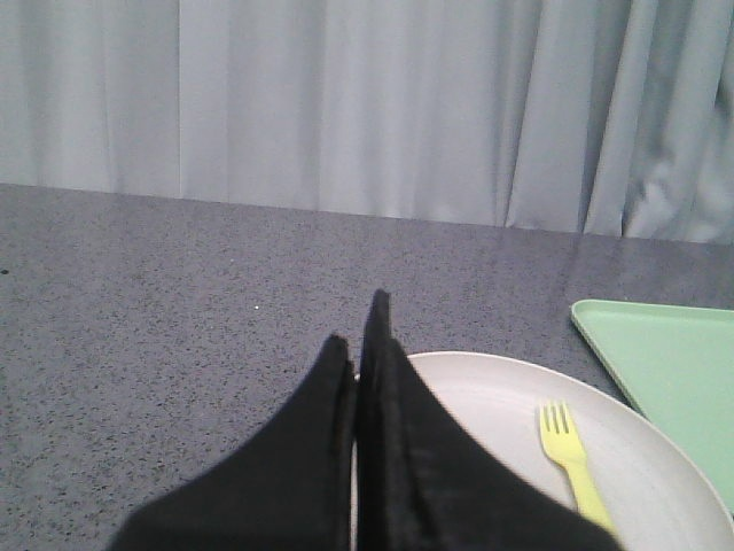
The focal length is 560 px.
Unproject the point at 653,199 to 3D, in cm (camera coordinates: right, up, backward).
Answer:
(38.9, 6.9, -77.3)

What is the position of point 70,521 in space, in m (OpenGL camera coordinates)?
(-0.150, -0.137, -0.286)

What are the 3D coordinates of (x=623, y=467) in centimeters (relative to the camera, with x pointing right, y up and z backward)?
(15.9, -13.6, -35.4)

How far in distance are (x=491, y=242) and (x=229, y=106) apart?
0.37 m

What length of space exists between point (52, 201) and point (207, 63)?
0.25 meters

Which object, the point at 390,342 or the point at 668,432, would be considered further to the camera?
the point at 668,432

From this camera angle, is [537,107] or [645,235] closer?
[537,107]

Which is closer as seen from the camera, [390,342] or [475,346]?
[390,342]

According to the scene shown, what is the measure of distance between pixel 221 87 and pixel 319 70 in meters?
0.12

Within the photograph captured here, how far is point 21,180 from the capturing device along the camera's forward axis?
2.424 feet

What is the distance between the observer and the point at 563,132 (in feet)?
2.37

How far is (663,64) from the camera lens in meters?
0.71

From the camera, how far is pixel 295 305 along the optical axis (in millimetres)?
515

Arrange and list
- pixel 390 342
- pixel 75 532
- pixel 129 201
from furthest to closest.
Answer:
pixel 129 201, pixel 75 532, pixel 390 342

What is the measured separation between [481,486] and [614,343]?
1.581 feet

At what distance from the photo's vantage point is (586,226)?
2.570ft

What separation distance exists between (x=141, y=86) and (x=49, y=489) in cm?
52.4

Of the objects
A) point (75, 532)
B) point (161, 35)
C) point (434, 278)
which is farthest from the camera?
point (161, 35)

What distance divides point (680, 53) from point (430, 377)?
1.843 ft

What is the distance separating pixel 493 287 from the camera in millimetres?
593

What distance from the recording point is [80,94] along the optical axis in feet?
2.29

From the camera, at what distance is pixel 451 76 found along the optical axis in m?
0.70

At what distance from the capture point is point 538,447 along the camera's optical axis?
1.218ft
